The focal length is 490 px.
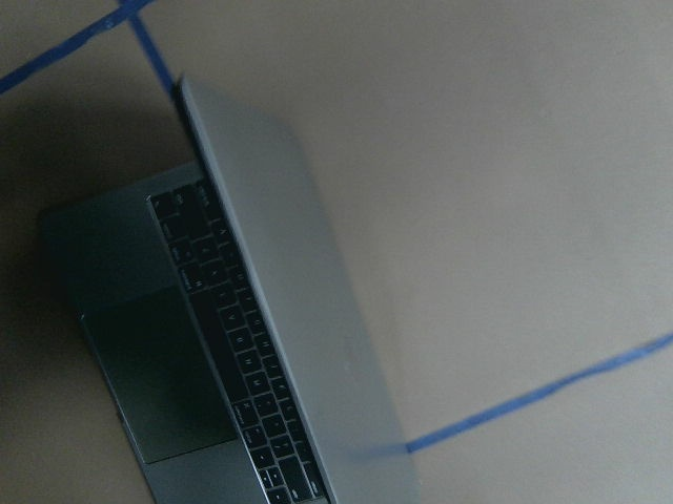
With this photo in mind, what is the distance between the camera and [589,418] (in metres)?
0.387

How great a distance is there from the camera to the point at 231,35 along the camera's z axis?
14.25 inches

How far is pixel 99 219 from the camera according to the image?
385mm

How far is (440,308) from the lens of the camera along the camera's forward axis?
1.253 ft

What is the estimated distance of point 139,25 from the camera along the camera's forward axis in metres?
0.365

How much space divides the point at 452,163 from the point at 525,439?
228mm

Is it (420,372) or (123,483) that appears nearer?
(420,372)

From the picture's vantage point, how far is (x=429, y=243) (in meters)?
0.375

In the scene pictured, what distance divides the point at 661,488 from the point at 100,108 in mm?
537

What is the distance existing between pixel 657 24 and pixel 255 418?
1.373 ft

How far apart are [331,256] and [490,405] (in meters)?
0.179

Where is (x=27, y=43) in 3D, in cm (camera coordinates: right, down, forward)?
(-23.7, -16.2, 37.2)

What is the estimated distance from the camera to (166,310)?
1.282 ft

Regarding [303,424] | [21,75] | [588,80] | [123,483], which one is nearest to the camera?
[303,424]

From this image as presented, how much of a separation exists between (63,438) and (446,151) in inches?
15.66

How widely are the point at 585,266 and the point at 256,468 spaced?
0.305 m

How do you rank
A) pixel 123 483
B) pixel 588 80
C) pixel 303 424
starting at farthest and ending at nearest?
pixel 123 483, pixel 588 80, pixel 303 424

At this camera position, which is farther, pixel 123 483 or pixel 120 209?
pixel 123 483

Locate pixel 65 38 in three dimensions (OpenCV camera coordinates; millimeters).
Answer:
(-206, -165, 370)

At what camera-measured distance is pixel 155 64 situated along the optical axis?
36.9cm

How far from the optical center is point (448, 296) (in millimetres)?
380

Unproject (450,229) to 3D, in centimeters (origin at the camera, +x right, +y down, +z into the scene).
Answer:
(8.7, -1.9, 37.3)

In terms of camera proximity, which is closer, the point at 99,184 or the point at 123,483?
the point at 99,184
